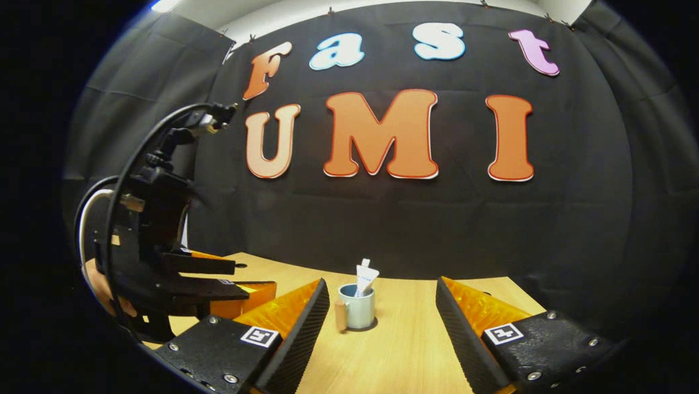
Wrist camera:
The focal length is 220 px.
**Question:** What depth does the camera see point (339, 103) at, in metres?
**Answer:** Looks like 0.646 m.

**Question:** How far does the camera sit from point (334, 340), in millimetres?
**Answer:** 343 mm, roughly.

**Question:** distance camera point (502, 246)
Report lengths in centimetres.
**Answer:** Its depth is about 52.9 cm.

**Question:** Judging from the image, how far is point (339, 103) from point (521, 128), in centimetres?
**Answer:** approx 58.2 cm

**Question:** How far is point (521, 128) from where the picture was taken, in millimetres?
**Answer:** Around 448 mm.

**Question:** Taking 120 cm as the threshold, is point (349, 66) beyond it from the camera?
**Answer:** No.

